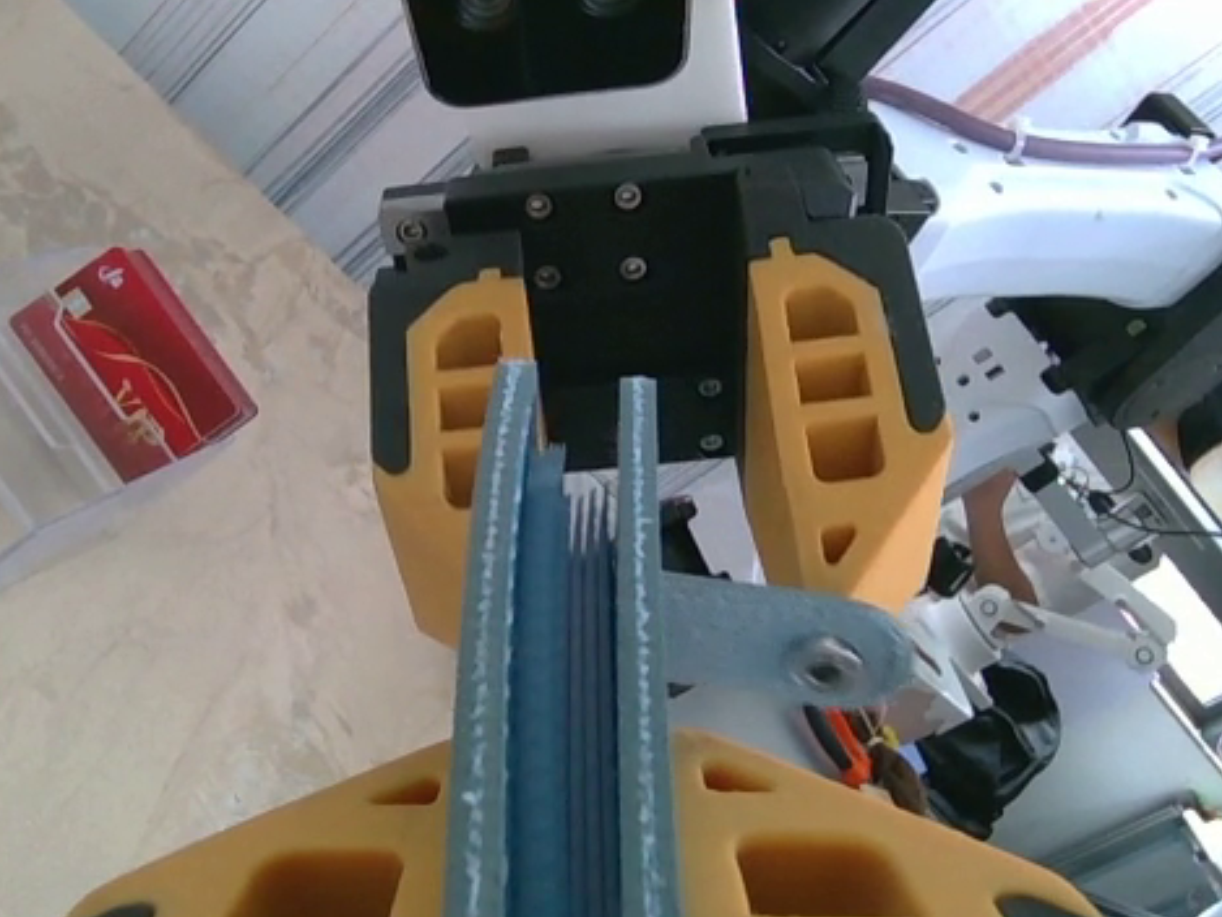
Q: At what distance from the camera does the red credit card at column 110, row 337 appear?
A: about 40.9 cm
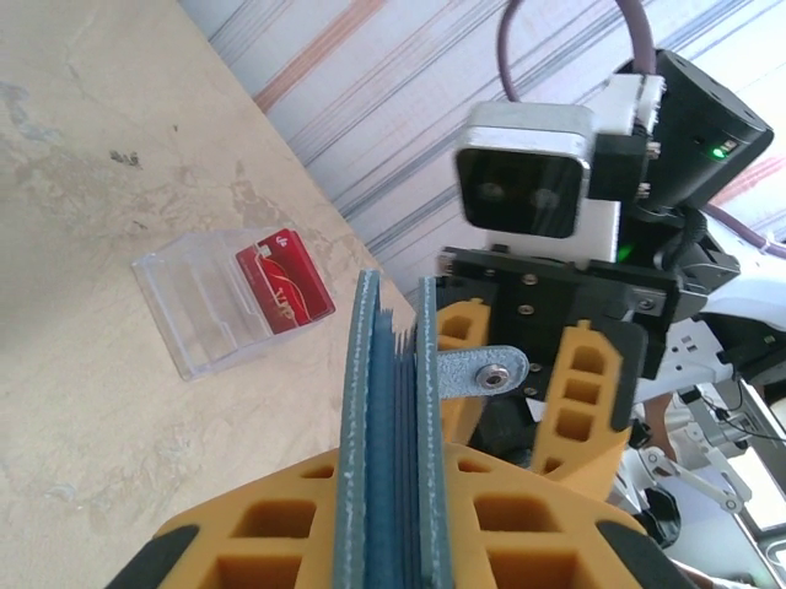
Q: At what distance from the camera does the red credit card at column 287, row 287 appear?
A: about 43.3 cm
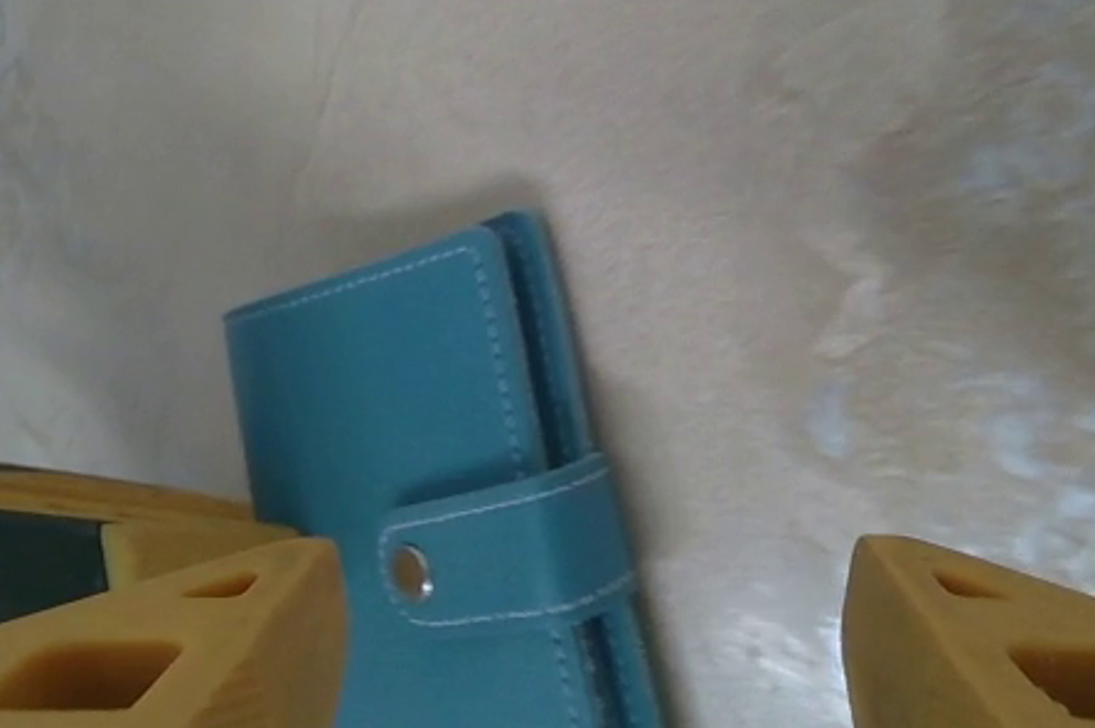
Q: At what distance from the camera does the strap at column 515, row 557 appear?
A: about 14.6 cm
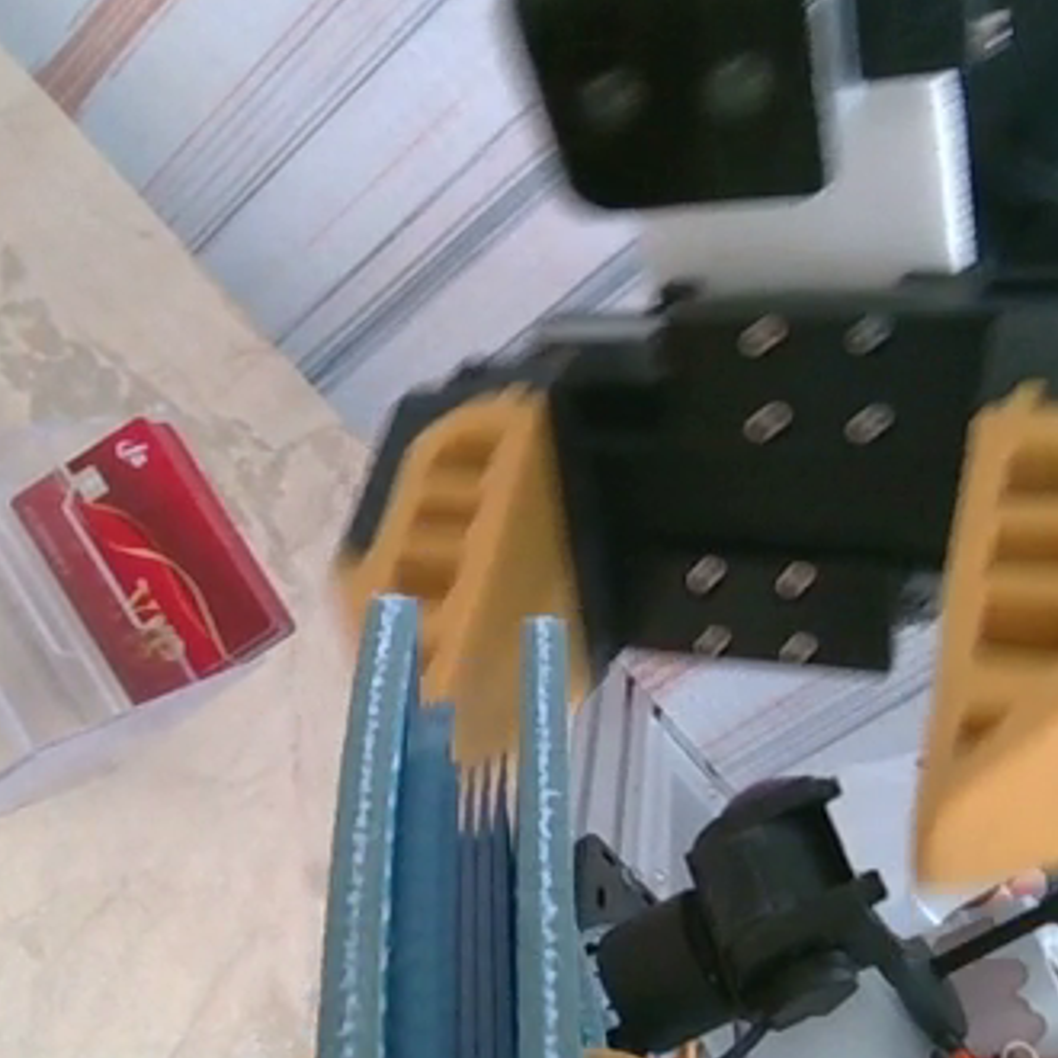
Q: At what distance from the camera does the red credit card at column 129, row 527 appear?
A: about 41.7 cm
